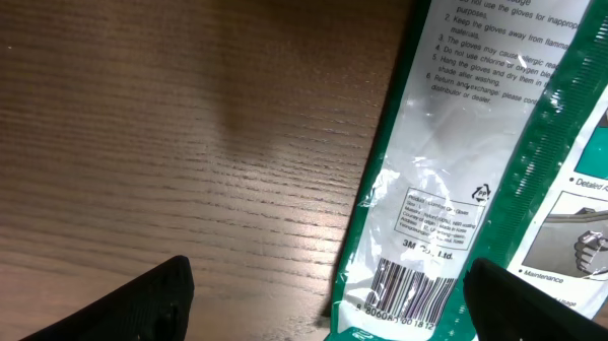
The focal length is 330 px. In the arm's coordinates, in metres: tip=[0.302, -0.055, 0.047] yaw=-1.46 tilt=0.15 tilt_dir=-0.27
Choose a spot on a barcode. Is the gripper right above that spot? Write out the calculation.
Barcode: pixel (409, 295)
Spot straight below the gripper: (318, 193)
Error right in the image: about 0.041 m
Error up in the image: about -0.046 m
Image right, in the arm's axes = (cos(yaw), sin(yaw)) = (cos(-1.46), sin(-1.46)) = (0.111, -0.994)
Image up, in the arm's axes = (-sin(yaw), cos(yaw)) = (0.994, 0.111)
Move = error right * image right + error up * image up = 0.041 * (0.111, -0.994) + (-0.046) * (0.994, 0.111) = (-0.041, -0.046) m
Goal = tip + move = (0.302, -0.055) + (-0.041, -0.046) = (0.261, -0.101) m
Distance to move = sqrt((-0.041)^2 + (-0.046)^2) = 0.062 m
Lined up (within 0.02 m)? 0.062 >= 0.02, so no
